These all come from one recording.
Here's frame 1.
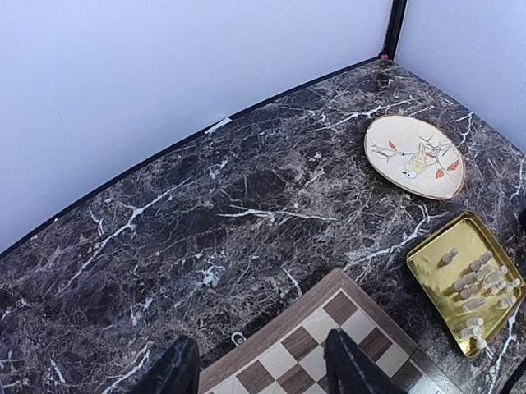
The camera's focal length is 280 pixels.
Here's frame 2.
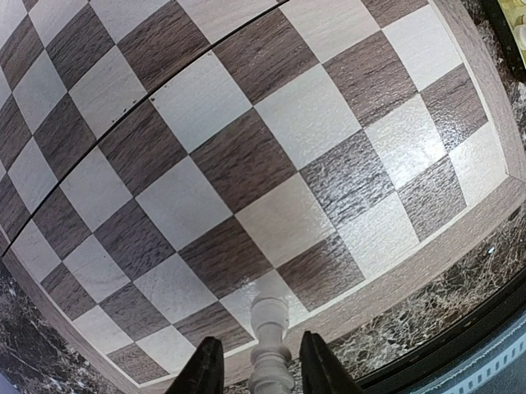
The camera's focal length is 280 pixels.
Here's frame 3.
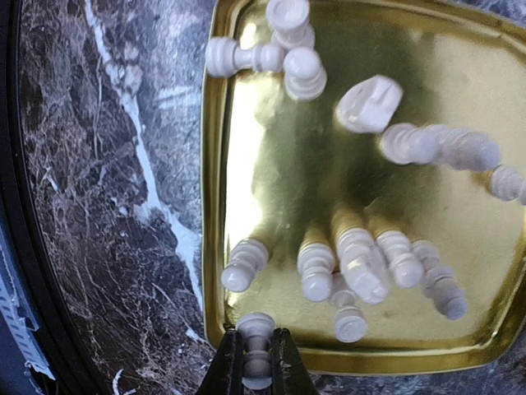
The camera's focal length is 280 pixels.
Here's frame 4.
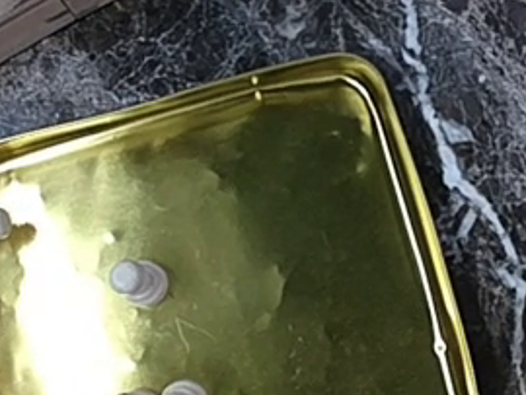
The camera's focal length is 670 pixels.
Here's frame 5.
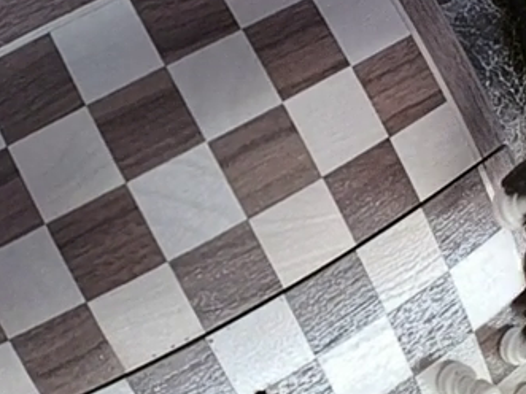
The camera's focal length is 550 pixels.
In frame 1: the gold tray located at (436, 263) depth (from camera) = 0.335 m.
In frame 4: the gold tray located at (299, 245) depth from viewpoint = 0.232 m.
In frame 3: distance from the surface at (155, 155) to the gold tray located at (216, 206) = 0.038 m.
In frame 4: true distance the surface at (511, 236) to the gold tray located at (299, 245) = 0.076 m.
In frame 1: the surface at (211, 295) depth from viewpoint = 0.338 m.
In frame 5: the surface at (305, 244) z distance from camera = 0.192 m.
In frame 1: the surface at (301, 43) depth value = 0.536 m.
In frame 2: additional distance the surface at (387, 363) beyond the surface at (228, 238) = 0.050 m.
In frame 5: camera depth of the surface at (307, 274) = 0.192 m.
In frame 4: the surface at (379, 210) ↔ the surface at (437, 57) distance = 0.065 m.
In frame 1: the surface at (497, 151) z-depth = 0.460 m.
